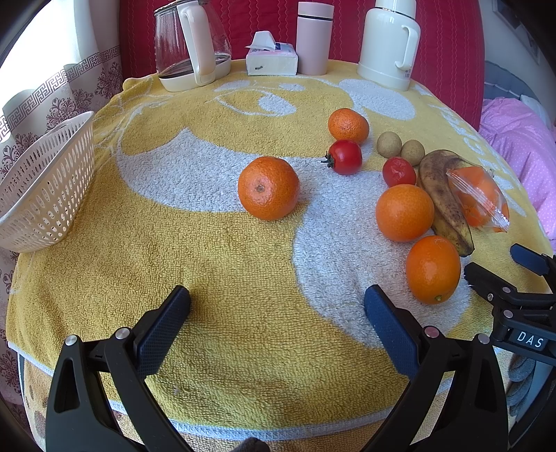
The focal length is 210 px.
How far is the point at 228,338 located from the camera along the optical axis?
95mm

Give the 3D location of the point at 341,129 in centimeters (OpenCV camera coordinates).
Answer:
(5.8, -8.8, 17.0)

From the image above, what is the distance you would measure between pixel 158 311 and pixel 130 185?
0.456 ft

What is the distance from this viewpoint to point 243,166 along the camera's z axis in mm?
171

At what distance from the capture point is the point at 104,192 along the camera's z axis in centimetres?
15.9

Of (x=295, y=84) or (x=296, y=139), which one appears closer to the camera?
(x=296, y=139)

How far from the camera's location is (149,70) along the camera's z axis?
1.866ft

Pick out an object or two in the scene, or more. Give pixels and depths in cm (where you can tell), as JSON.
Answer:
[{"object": "pink tumbler", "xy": [314, 38]}, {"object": "red quilted backdrop", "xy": [261, 21]}, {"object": "glass kettle", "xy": [191, 41]}, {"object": "white slotted basket", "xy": [45, 184]}, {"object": "cream thermos jug", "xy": [387, 45]}, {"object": "yellow-and-white towel", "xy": [208, 250], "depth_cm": 12.8}]

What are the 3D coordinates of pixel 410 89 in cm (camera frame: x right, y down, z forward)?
(31.0, -31.6, 33.9)

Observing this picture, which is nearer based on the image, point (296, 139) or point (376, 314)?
point (376, 314)

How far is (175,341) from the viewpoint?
0.093 m

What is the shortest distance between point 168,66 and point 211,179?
1.010 ft

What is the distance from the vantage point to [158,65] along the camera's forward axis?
0.878 feet

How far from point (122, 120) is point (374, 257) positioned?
0.366 meters

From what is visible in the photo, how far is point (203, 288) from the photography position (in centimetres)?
11.2

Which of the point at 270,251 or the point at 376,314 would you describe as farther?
the point at 270,251

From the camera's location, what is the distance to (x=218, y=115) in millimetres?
223

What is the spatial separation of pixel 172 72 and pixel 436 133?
1.466 feet
